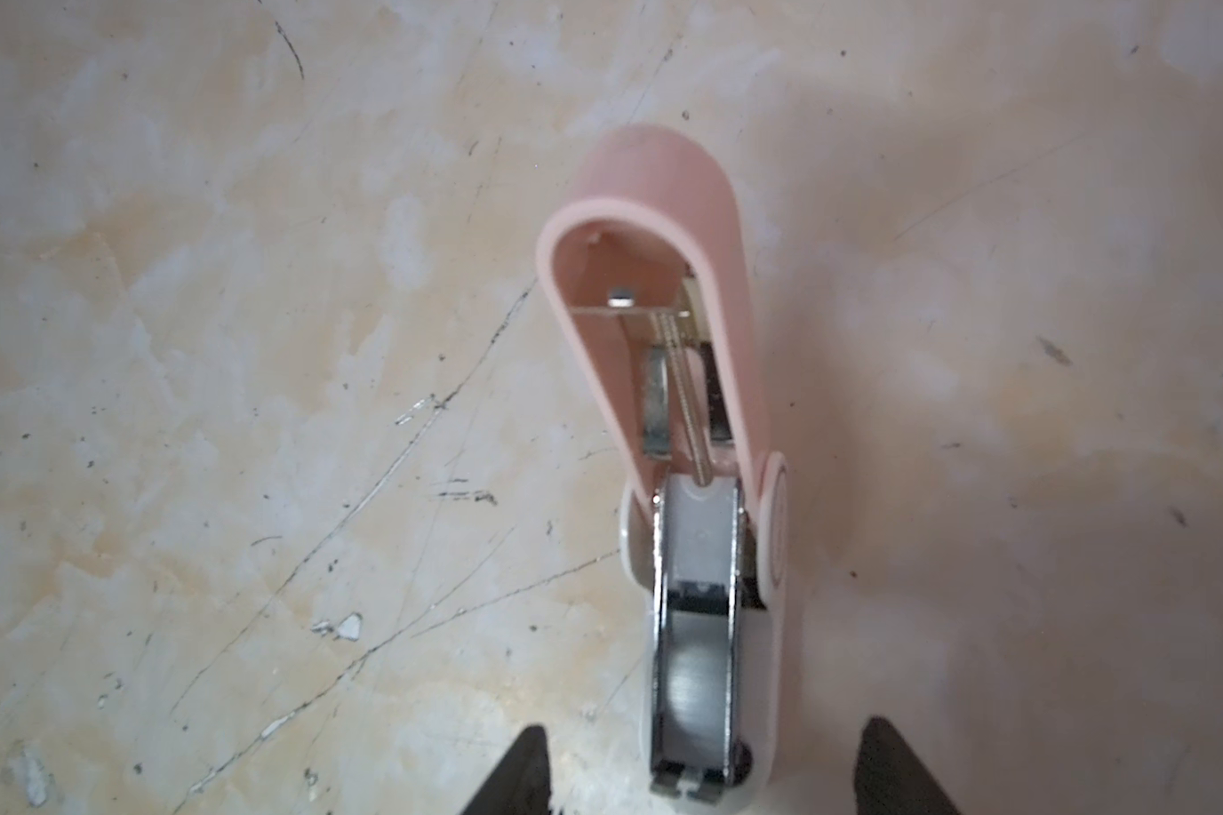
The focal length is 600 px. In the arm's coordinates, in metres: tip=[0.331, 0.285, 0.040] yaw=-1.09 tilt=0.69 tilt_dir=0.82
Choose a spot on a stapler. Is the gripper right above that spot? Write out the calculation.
Stapler: at (697, 504)
Where the gripper would land: (711, 738)
Gap right in the image ~ 0.000 m
Gap up in the image ~ 0.038 m
Image right, in the arm's axes = (cos(yaw), sin(yaw)) = (cos(-1.09), sin(-1.09)) = (0.462, -0.887)
Image up, in the arm's axes = (-sin(yaw), cos(yaw)) = (0.887, 0.462)
Move = gap right * image right + gap up * image up = 0.000 * (0.462, -0.887) + 0.038 * (0.887, 0.462) = (0.034, 0.018) m
New position = tip + move = (0.331, 0.285) + (0.034, 0.018) = (0.365, 0.303) m
Length of the move = sqrt(0.034**2 + 0.018**2) = 0.038 m
Lined up (within 0.02 m)? 0.038 >= 0.02, so no
